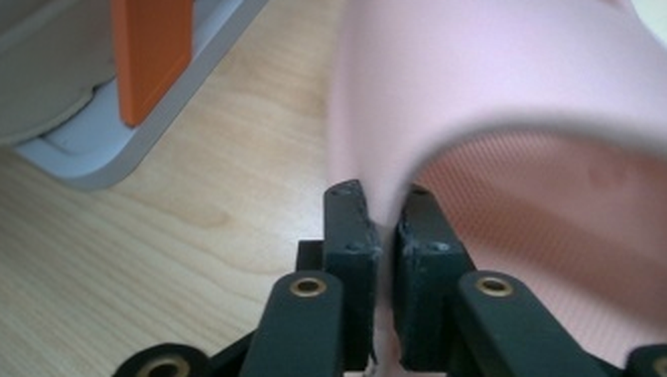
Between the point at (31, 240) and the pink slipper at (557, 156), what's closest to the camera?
the pink slipper at (557, 156)

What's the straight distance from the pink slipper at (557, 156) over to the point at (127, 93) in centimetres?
15.4 centimetres

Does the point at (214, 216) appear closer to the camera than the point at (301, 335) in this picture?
no

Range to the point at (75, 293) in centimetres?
16.2 centimetres

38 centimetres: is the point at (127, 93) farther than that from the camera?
no

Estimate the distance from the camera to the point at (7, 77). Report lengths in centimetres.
15.2 centimetres

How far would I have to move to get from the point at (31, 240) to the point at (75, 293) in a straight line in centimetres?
3.2 centimetres

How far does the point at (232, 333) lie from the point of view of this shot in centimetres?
14.8 centimetres

